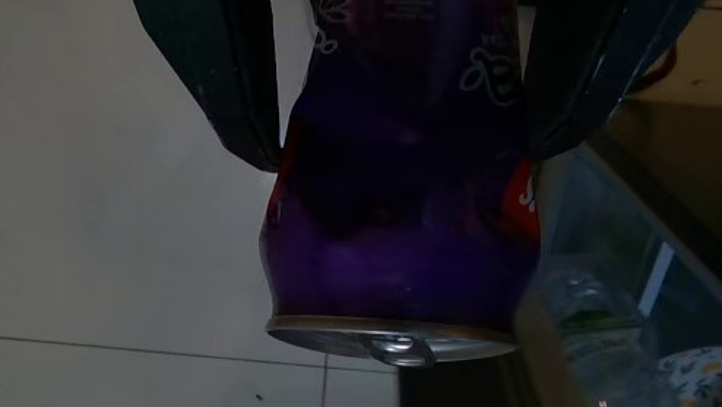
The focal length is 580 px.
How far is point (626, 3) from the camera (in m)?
0.068
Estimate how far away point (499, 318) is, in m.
0.090
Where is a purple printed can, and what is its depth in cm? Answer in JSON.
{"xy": [402, 236], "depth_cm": 8.5}
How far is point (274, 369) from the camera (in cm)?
78.4
